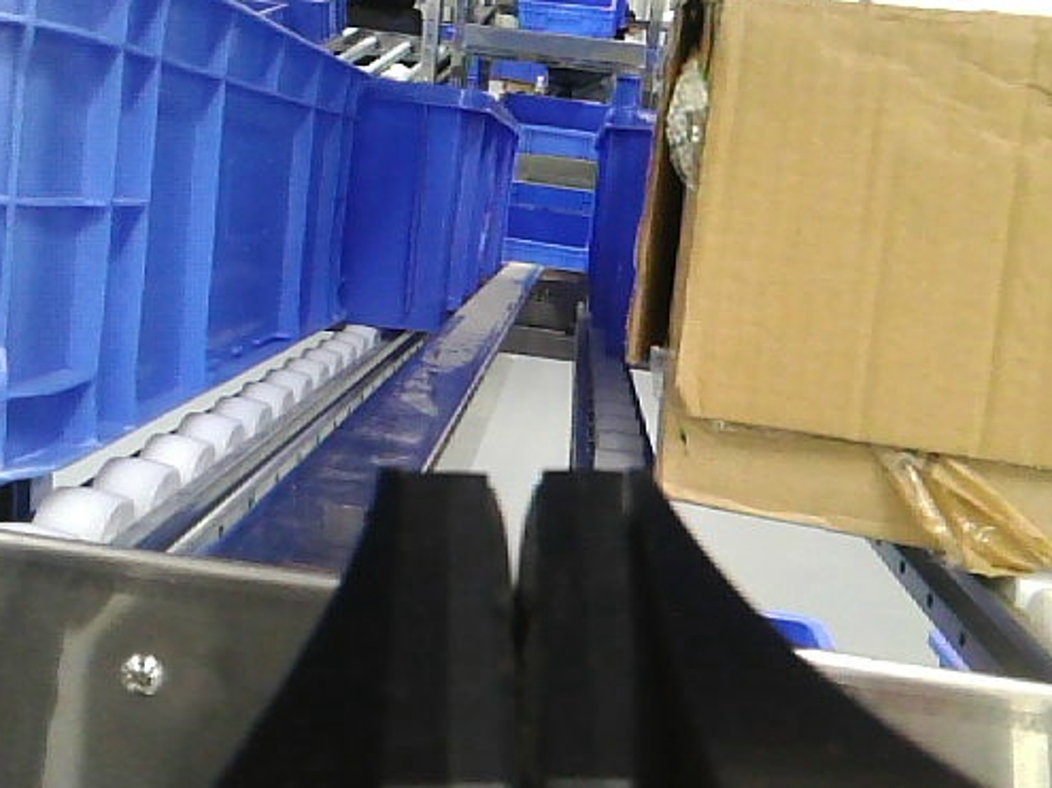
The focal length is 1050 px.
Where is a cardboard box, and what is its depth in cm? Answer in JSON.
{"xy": [936, 232], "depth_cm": 38.7}
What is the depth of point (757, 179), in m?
0.40
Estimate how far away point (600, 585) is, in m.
0.09
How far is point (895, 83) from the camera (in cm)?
38.9
